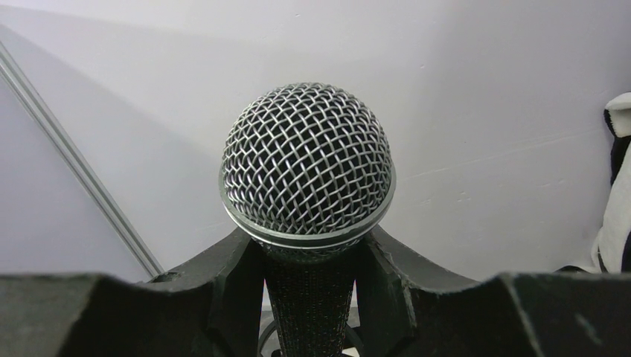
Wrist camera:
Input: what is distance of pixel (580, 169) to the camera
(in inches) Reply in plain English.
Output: From the lens, pixel (580, 169) is about 17.0 inches away.
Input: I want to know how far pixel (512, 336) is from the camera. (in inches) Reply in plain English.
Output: From the viewpoint of this photo, pixel (512, 336) is 1.3 inches away.
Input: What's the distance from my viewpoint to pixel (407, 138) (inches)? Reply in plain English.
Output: The depth of pixel (407, 138) is 19.7 inches.
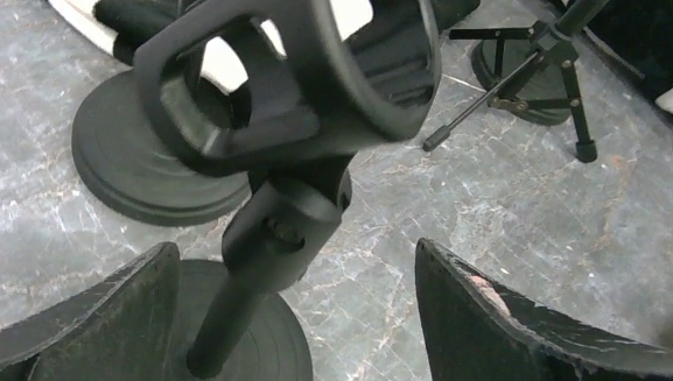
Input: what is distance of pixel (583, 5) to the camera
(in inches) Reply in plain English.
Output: From the lens, pixel (583, 5) is about 14.3 inches away.
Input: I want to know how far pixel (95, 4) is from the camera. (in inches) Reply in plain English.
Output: From the viewpoint of this photo, pixel (95, 4) is 12.0 inches away.
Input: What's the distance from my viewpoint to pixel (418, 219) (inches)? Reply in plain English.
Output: The depth of pixel (418, 219) is 13.7 inches.
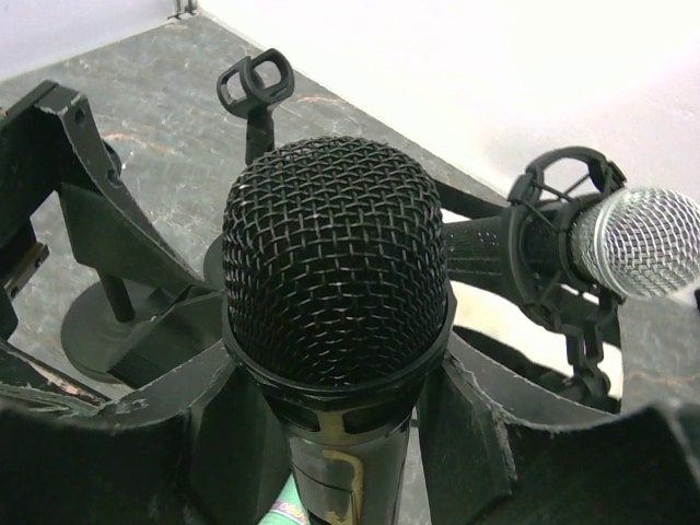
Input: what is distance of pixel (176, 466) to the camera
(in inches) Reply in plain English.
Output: From the lens, pixel (176, 466) is about 2.5 inches away.
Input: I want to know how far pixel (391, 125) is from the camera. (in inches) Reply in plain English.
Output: From the viewpoint of this photo, pixel (391, 125) is 27.7 inches away.
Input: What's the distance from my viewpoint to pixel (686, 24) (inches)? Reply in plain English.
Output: The depth of pixel (686, 24) is 17.9 inches.
